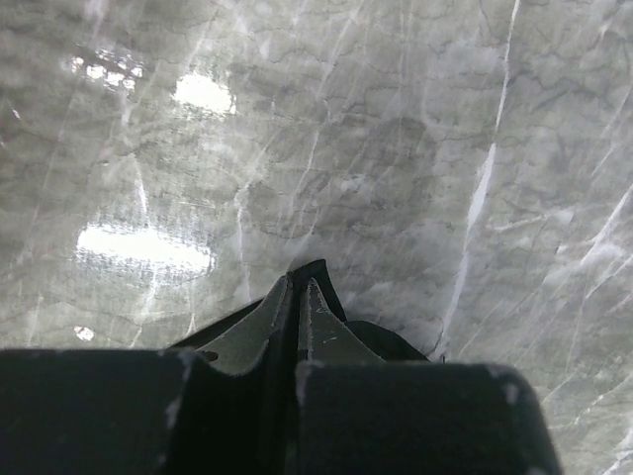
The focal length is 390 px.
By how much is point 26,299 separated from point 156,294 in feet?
0.16

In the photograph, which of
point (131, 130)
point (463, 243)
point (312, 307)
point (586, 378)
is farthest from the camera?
point (586, 378)

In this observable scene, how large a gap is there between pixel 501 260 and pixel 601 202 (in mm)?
46

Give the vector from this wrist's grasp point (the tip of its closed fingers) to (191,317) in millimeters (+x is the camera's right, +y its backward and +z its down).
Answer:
(-43, -4, 13)

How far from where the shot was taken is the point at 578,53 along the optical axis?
0.14 m

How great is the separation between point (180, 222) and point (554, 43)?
5.83 inches

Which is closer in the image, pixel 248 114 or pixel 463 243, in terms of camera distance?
pixel 248 114

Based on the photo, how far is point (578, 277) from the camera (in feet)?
0.55

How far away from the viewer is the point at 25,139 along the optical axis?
12.8 centimetres

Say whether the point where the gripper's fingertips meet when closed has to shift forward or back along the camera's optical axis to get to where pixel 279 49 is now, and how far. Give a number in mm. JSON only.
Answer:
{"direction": "back", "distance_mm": 22}

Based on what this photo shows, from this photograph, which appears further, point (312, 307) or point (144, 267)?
point (144, 267)

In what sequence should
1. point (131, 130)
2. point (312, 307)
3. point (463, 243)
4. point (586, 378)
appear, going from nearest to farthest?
point (312, 307), point (131, 130), point (463, 243), point (586, 378)

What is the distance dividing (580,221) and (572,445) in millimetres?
124

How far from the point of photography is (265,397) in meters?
0.06

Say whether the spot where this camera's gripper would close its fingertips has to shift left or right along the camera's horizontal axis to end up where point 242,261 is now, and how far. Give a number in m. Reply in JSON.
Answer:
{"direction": "left", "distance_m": 0.022}

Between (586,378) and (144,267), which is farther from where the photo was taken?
(586,378)

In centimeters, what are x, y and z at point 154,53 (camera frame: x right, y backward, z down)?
(-5.2, -12.4, -6.0)

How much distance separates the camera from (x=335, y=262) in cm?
15.3

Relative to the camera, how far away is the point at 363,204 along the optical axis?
0.15 meters

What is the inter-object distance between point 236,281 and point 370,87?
87 millimetres

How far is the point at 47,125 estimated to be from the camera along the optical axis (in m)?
0.13

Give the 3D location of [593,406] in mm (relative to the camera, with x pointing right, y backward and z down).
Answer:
(140, -192, 83)

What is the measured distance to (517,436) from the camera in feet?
0.10

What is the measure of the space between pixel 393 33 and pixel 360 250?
0.08 meters

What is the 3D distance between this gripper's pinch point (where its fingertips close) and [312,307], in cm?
4.0

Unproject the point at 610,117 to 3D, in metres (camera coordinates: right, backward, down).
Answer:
(0.112, -0.145, -0.047)

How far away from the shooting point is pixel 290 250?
14.9 cm
